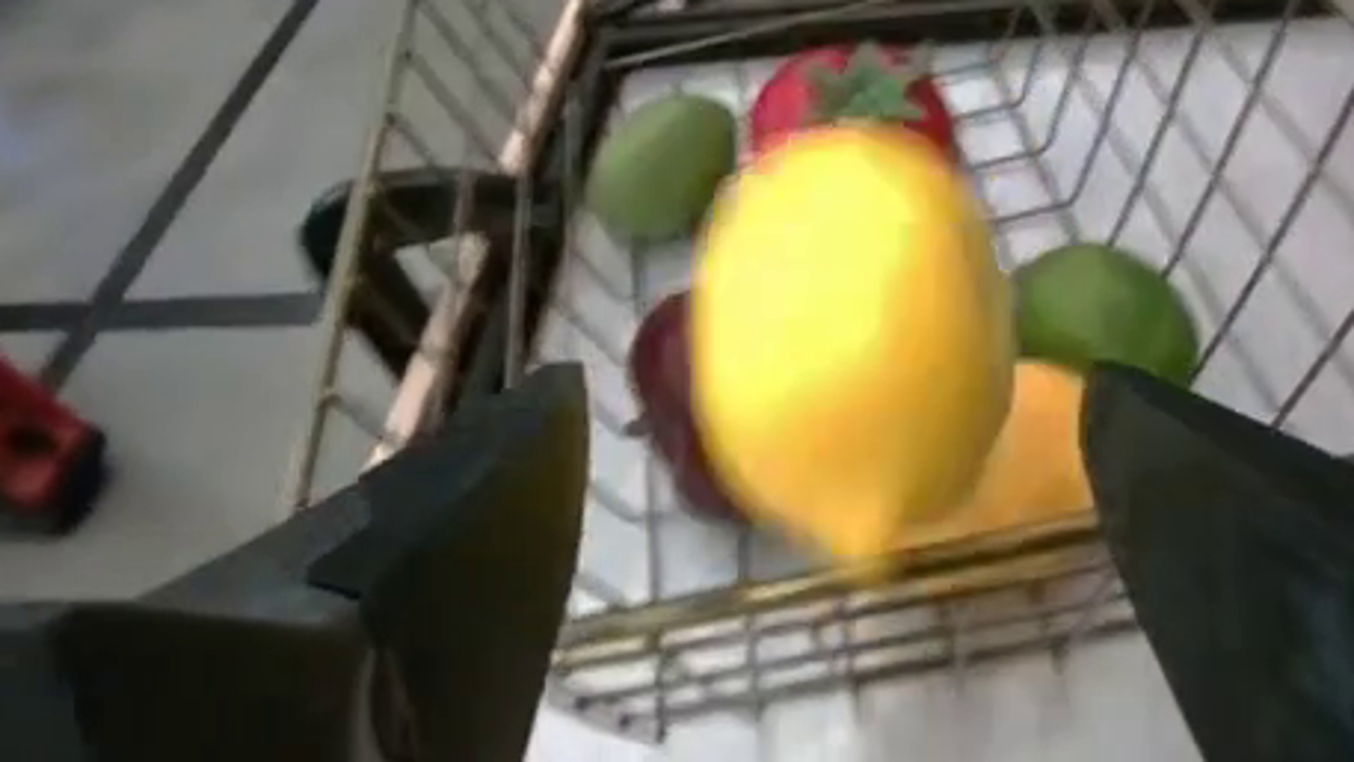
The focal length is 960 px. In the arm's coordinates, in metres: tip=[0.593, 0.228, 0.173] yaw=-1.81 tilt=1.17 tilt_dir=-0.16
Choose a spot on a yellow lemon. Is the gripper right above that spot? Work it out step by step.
Yellow lemon: pixel (848, 342)
Where the gripper would land: (874, 571)
Error right in the picture ≈ 0.002 m
Error up in the picture ≈ 0.022 m
Picture right, in the arm's axes = (cos(yaw), sin(yaw)) = (cos(-1.81), sin(-1.81)) = (-0.237, -0.972)
Picture up, in the arm's axes = (-sin(yaw), cos(yaw)) = (0.972, -0.237)
Move = error right × picture right + error up × picture up = 0.002 × (-0.237, -0.972) + 0.022 × (0.972, -0.237) = (0.021, -0.007) m
New position = tip + move = (0.593, 0.228) + (0.021, -0.007) = (0.614, 0.221) m
Length of the move = √(0.021² + (-0.007)²) = 0.022 m
Lined up (within 0.02 m)? 0.022 ≥ 0.02, so no
